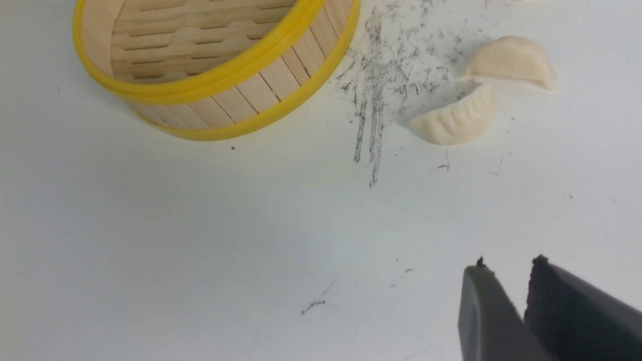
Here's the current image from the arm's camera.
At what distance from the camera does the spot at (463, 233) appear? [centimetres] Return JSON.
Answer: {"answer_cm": 27.3}
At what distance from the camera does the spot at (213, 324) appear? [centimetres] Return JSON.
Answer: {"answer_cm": 30.4}
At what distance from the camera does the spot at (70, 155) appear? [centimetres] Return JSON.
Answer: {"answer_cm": 41.5}
